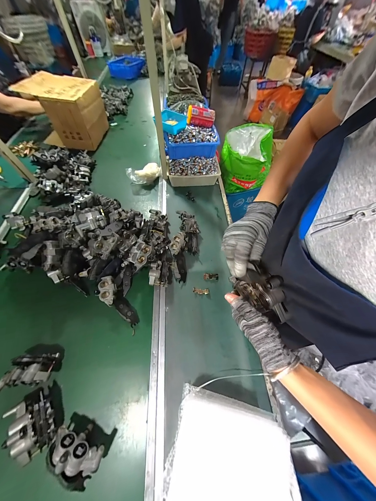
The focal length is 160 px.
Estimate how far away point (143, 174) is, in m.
0.757
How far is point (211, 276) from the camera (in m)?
0.565
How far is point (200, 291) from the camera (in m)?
0.541
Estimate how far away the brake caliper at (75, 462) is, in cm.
33.0
